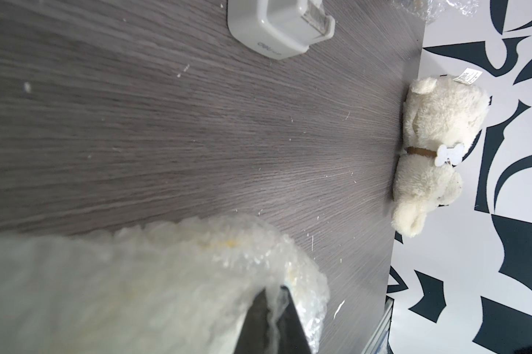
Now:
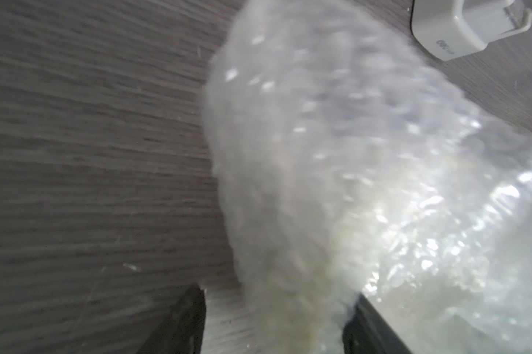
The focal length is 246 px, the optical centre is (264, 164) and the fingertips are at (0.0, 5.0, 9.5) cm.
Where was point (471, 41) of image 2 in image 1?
[289, 45]
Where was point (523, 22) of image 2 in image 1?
[327, 30]
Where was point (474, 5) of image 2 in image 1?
[276, 10]
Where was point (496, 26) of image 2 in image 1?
[306, 32]
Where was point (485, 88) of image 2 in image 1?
[332, 80]
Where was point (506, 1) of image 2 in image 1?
[299, 10]
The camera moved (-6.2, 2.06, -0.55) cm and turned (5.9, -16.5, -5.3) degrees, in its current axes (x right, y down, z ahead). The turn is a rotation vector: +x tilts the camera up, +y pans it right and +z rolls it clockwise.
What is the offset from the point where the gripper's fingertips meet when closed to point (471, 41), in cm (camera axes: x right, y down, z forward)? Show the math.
In image 1: (289, 45)
Lens distortion: small
With the camera's turn undone = (289, 45) rotated by (-5.9, 16.5, 5.3) degrees = (373, 73)
Parallax in x = 373 − 471 = -98 px
Pixels from centre = 373 − 264 = 109 px
Depth = (focal length × move right − pixels from centre × move ahead) ÷ parallax = (246 × (-6.2) − 109 × (-0.55)) ÷ (-98) = (-1525.2 − (-59.95)) ÷ (-98) = -1465.25 ÷ (-98) = 15.0 cm
Right of the camera ≈ 12.6 cm
Down from the camera ≈ -7.0 cm
Offset = (right, down, depth) − fingertips = (12.6, -7.0, 15.0) − (0.0, 5.0, 9.5) = (12.6, -12.0, 5.5) cm
Between the fingers? no
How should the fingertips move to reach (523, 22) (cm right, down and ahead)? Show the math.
In image 1: (327, 30)
Lens distortion: small
With the camera's turn undone = (327, 30) rotated by (-5.9, 16.5, 5.3) degrees = (418, 56)
Parallax in x = 418 − 523 = -105 px
Pixels from centre = 418 − 264 = 154 px
Depth = (focal length × move right − pixels from centre × move ahead) ÷ parallax = (246 × (-6.2) − 154 × (-0.55)) ÷ (-105) = (-1525.2 − (-84.7)) ÷ (-105) = -1440.5 ÷ (-105) = 13.7 cm
Right of the camera ≈ 14.5 cm
Down from the camera ≈ -7.4 cm
Offset = (right, down, depth) − fingertips = (14.5, -7.4, 13.7) − (0.0, 5.0, 9.5) = (14.5, -12.4, 4.2) cm
Between the fingers? no
